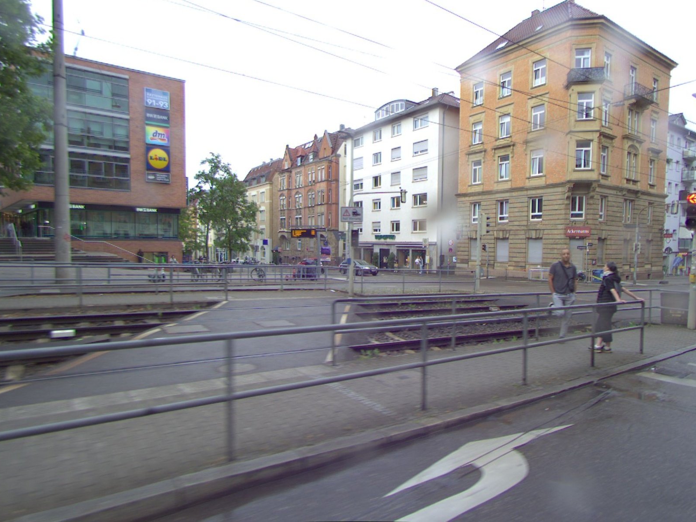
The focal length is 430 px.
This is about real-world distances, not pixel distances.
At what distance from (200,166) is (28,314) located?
4222cm

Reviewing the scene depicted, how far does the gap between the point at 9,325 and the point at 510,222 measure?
119 ft

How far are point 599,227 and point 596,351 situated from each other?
31.8m

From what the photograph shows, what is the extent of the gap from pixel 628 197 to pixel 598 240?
6229mm

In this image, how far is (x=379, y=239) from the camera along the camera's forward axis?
53.1m

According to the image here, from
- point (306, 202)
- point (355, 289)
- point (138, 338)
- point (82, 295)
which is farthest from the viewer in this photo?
point (306, 202)

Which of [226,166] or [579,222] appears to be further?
[226,166]

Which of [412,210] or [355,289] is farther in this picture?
[412,210]

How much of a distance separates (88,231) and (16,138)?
67.0ft

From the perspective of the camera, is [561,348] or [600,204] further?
[600,204]

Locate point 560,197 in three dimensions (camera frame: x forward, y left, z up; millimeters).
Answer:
(33773, -16956, 4846)

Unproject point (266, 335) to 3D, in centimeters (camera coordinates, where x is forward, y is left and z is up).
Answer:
(776, 148, -129)

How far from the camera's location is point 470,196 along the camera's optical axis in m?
41.2

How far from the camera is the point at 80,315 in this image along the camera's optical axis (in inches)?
365

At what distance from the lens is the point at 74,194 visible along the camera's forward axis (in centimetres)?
3569

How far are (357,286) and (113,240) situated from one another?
3145 centimetres

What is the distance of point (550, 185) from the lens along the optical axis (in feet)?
113

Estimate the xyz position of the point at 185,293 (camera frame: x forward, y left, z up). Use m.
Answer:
(12.82, 4.82, -0.92)

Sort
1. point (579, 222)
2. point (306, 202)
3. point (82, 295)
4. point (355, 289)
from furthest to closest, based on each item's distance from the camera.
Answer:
point (306, 202)
point (579, 222)
point (355, 289)
point (82, 295)

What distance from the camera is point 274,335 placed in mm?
7853

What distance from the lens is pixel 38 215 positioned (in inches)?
1439

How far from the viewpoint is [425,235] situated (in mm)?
45608

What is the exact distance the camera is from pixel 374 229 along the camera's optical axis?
5421 centimetres
